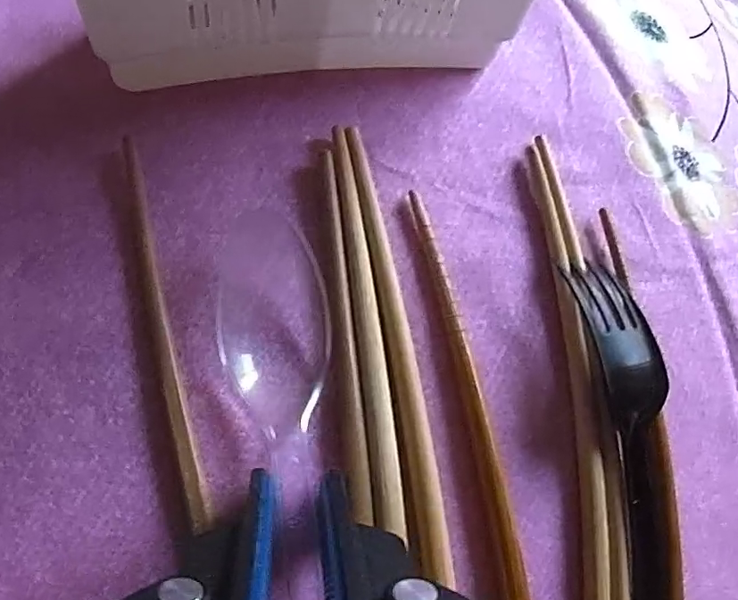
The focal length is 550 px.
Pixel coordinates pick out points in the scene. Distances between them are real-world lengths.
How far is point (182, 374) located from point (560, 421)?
102mm

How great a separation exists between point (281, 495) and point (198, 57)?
126mm

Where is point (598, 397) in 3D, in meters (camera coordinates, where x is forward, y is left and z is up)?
(0.143, -0.065, -0.026)

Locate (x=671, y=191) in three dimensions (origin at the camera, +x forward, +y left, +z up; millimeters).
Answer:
(182, -115, 43)

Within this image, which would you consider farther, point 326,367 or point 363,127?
point 363,127

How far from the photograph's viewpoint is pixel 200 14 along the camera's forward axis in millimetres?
131

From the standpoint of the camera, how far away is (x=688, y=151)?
0.193 m

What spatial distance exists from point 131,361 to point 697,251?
0.190 meters

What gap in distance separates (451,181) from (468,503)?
0.092 metres

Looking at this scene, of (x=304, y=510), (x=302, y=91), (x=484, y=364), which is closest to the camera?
(x=304, y=510)

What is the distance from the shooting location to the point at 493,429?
136 millimetres

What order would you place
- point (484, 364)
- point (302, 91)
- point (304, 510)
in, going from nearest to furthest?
point (304, 510) < point (484, 364) < point (302, 91)

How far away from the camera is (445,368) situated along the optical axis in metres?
0.141

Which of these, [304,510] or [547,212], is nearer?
[304,510]

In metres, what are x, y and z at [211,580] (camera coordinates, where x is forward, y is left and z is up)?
(0.078, 0.025, -0.046)

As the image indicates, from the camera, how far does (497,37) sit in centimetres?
16.5

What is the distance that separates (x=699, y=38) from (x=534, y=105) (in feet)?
0.488

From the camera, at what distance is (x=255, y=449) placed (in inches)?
4.97

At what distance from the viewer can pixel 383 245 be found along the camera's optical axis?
0.147 m

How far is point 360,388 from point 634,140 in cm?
14.4

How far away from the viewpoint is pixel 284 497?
0.406ft

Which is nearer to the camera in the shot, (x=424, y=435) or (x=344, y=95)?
(x=424, y=435)

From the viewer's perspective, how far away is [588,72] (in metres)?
0.195
